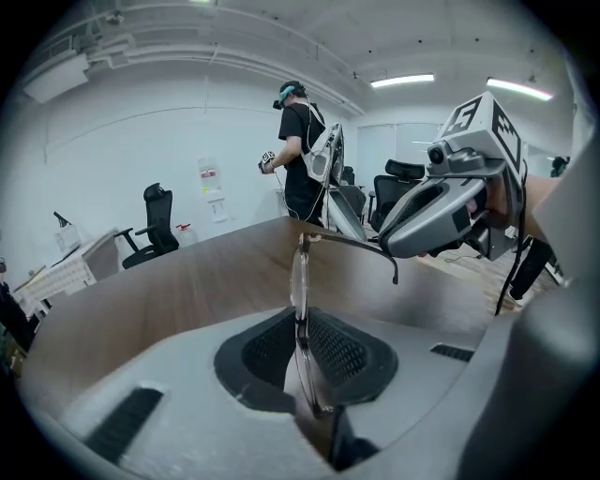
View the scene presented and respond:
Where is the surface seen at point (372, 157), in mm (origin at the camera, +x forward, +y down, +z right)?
(3357, -2200, 1983)

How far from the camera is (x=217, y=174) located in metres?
1.782

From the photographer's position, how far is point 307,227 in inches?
22.56

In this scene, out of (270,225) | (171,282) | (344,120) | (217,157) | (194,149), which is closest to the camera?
(171,282)

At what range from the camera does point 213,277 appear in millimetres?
301

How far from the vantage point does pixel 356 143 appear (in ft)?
11.720

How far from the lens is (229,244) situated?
17.77 inches

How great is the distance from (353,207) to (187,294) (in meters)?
1.909

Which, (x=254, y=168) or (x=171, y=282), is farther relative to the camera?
(x=254, y=168)

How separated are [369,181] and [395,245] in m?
4.314

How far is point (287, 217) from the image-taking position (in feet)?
2.261

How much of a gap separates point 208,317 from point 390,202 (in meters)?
1.548

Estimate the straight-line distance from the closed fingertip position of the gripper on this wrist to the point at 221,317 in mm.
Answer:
194

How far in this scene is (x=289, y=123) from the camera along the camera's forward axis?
2.437ft

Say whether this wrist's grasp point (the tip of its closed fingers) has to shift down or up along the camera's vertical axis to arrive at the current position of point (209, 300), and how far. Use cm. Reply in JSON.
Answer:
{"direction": "down", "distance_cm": 7.3}

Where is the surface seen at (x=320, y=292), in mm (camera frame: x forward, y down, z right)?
(265, 108, 38)

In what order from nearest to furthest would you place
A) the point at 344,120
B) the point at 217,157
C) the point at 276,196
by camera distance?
the point at 217,157
the point at 276,196
the point at 344,120

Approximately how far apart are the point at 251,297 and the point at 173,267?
285 millimetres

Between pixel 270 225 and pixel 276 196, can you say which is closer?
pixel 270 225

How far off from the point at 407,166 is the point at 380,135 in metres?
3.255

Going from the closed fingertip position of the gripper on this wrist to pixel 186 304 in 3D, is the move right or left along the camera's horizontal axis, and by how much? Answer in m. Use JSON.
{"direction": "left", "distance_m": 0.237}

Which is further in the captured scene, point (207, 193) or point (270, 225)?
point (207, 193)

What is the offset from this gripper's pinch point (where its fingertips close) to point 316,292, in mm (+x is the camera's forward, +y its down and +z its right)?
(153, 56, 23)

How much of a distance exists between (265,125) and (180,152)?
4.759 feet

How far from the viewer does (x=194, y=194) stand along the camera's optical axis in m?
1.652

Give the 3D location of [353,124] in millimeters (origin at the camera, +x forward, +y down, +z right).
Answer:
(3359, -3298, 1559)

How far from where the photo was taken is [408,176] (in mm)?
955
